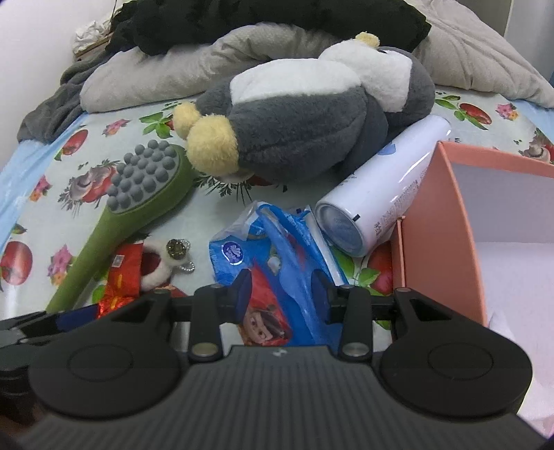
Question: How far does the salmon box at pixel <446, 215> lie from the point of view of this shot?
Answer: 121 millimeters

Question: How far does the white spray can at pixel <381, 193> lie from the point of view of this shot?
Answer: 194 millimeters

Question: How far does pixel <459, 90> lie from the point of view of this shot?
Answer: 378 millimeters

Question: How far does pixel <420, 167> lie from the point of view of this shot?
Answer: 212 millimeters

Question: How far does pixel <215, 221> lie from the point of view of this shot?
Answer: 257 millimeters

